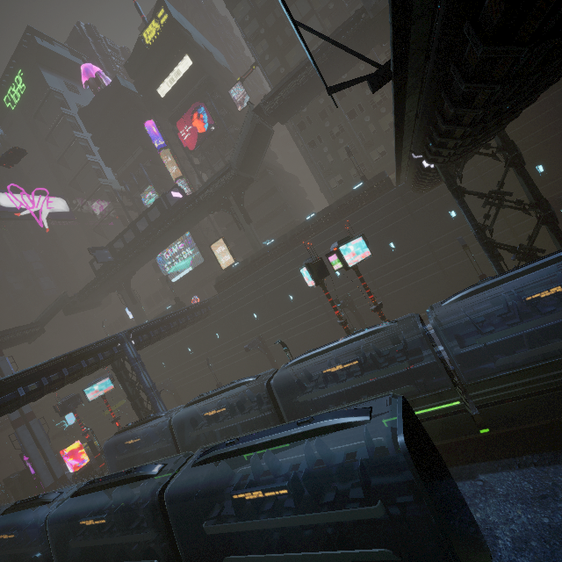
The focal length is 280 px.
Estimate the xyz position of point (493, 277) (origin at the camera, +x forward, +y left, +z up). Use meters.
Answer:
(11.04, -8.37, 0.12)

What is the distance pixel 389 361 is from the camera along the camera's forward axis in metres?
13.6

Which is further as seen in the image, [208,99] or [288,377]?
[208,99]

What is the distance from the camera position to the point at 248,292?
34500mm

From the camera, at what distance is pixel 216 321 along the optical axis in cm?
3709

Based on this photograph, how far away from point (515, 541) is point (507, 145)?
14.9 meters

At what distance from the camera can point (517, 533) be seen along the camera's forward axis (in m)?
8.45

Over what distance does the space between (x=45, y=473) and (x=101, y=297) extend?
2754 centimetres

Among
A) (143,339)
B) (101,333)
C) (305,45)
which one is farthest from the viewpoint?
(101,333)

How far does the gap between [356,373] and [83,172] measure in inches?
2962

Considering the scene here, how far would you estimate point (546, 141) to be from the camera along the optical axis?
21.9 m

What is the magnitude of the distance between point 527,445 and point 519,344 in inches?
154

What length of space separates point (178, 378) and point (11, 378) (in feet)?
79.3

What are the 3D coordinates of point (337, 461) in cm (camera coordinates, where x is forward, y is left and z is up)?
(803, -162, -516)

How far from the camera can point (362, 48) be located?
28.5m

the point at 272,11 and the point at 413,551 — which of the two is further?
the point at 272,11

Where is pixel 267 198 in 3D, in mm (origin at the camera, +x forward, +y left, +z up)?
(44125, 2137, 12893)

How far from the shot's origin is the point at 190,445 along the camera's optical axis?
18422 mm

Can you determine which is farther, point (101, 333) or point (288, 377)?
point (101, 333)

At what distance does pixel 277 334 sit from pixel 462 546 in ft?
94.4

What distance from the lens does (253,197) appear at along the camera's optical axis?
43500 millimetres

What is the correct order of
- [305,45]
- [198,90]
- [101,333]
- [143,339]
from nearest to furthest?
[305,45] < [143,339] < [198,90] < [101,333]

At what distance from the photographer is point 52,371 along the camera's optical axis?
2009cm
